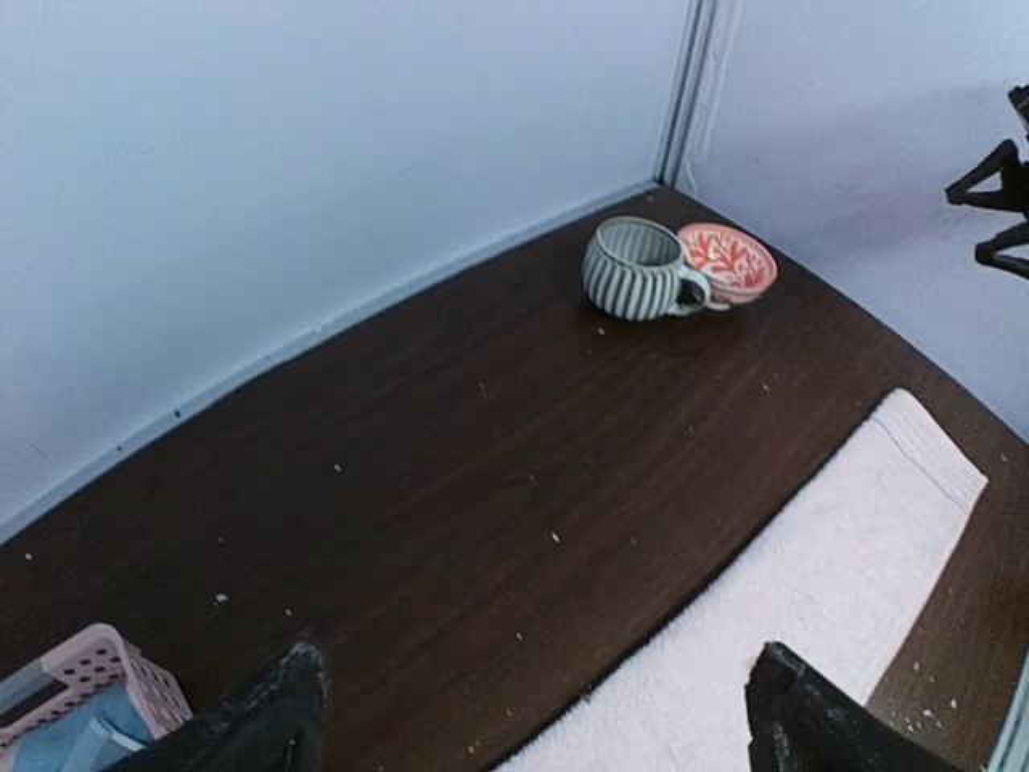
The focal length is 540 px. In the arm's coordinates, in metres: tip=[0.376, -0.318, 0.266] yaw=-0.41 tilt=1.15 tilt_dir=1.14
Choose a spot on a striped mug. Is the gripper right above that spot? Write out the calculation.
Striped mug: at (637, 277)
Going straight down, the gripper lands at: (512, 760)
Offset right in the image ≈ 0.103 m
Offset up in the image ≈ 0.383 m
Image right, in the arm's axes = (cos(yaw), sin(yaw)) = (cos(-0.41), sin(-0.41)) = (0.917, -0.399)
Image up, in the arm's axes = (-sin(yaw), cos(yaw)) = (0.399, 0.917)
Move = offset right × image right + offset up × image up = 0.103 × (0.917, -0.399) + 0.383 × (0.399, 0.917) = (0.247, 0.310) m
Goal = tip + move = (0.376, -0.318) + (0.247, 0.310) = (0.623, -0.008) m
Distance to move = √(0.247² + 0.310²) = 0.396 m
Lined up (within 0.02 m)? 0.396 ≥ 0.02, so no
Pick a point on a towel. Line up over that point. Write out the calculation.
Towel: at (833, 583)
Going straight down, the gripper lands at: (512, 760)
Offset right in the image ≈ 0.252 m
Offset up in the image ≈ 0.115 m
Image right, in the arm's axes = (cos(yaw), sin(yaw)) = (cos(-0.41), sin(-0.41)) = (0.917, -0.399)
Image up, in the arm's axes = (-sin(yaw), cos(yaw)) = (0.399, 0.917)
Move = offset right × image right + offset up × image up = 0.252 × (0.917, -0.399) + 0.115 × (0.399, 0.917) = (0.277, 0.005) m
Goal = tip + move = (0.376, -0.318) + (0.277, 0.005) = (0.653, -0.313) m
Distance to move = √(0.277² + 0.005²) = 0.277 m
Already lined up (within 0.02 m)? 0.277 ≥ 0.02, so no
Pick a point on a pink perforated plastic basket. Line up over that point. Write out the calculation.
Pink perforated plastic basket: at (94, 658)
Going straight down, the gripper lands at: (512, 760)
Offset right in the image ≈ -0.257 m
Offset up in the image ≈ 0.010 m
Image right, in the arm's axes = (cos(yaw), sin(yaw)) = (cos(-0.41), sin(-0.41)) = (0.917, -0.399)
Image up, in the arm's axes = (-sin(yaw), cos(yaw)) = (0.399, 0.917)
Move = offset right × image right + offset up × image up = -0.257 × (0.917, -0.399) + 0.010 × (0.399, 0.917) = (-0.232, 0.112) m
Goal = tip + move = (0.376, -0.318) + (-0.232, 0.112) = (0.144, -0.206) m
Distance to move = √((-0.232)² + 0.112²) = 0.258 m
Already lined up (within 0.02 m)? 0.258 ≥ 0.02, so no
